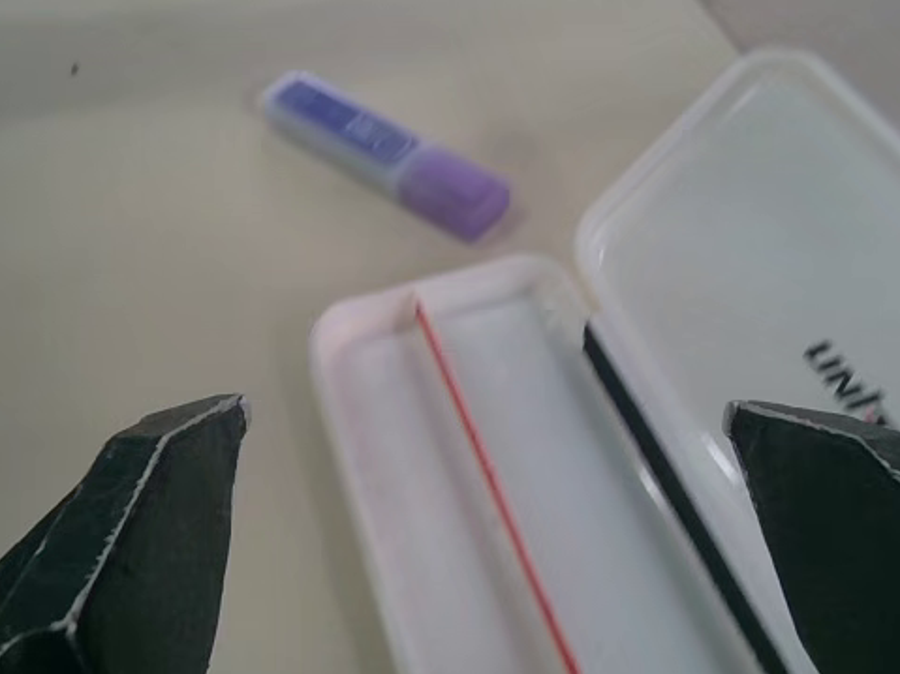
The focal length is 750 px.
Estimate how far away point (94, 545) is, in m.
0.063
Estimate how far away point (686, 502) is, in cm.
20.9
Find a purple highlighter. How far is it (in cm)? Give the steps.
Pixel: (455, 194)
Endpoints: (368, 183), (399, 127)
Apparent span = √((399 - 368)² + (183 - 127)²) = 64 px
Actual span ≈ 2.5 cm
Depth = focal length × actual span / apparent span = 750 × 2.5 / 64 = 29.3 cm
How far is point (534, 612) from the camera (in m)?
0.199
